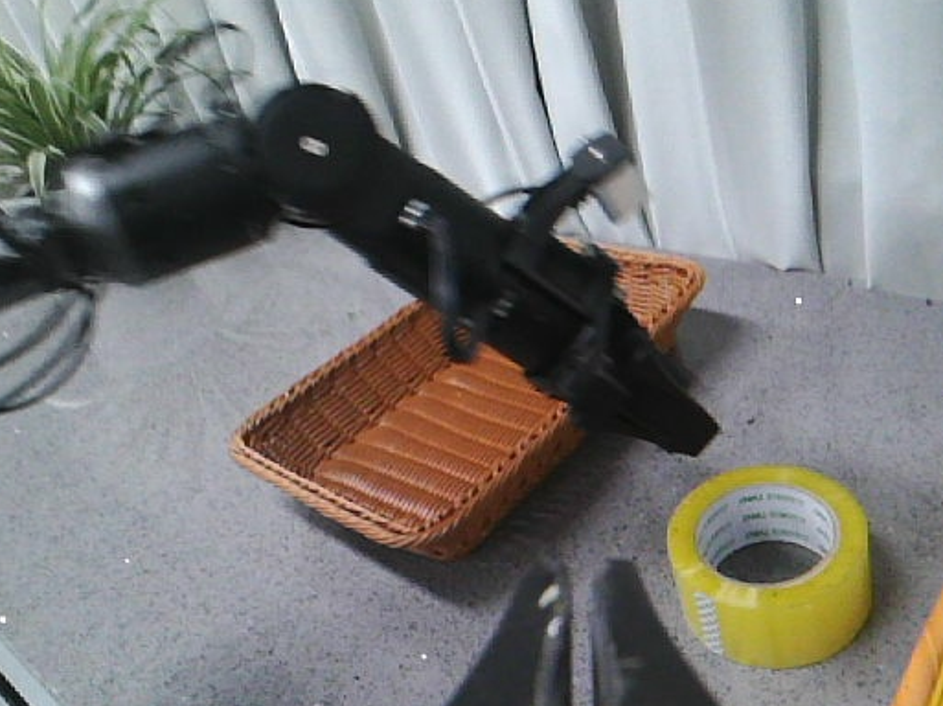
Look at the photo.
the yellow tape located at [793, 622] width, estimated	10.4 centimetres
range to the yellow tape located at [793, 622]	47.4 centimetres
